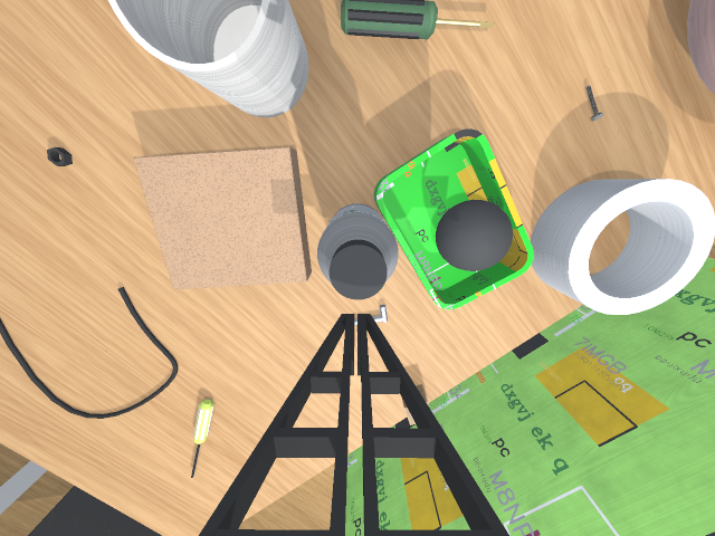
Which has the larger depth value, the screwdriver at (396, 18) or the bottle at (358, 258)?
The screwdriver.

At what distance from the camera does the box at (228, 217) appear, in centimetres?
21.1 cm.

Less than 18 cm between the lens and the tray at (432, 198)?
No.

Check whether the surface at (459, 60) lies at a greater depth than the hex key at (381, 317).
No.

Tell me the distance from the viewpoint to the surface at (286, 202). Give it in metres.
0.208 m.

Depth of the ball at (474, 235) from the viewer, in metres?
0.186 m.

